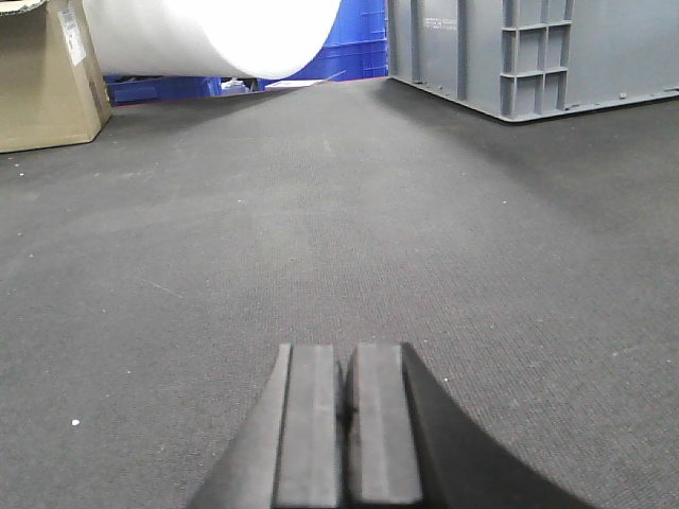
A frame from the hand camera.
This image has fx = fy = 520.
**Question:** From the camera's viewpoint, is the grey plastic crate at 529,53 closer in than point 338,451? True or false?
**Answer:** False.

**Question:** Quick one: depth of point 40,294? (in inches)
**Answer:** 18.1

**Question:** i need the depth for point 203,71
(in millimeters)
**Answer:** 1103

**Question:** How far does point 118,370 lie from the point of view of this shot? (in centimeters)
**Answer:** 35.1

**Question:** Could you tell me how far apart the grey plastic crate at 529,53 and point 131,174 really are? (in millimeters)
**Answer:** 589

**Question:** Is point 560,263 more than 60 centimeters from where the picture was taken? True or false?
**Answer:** False.

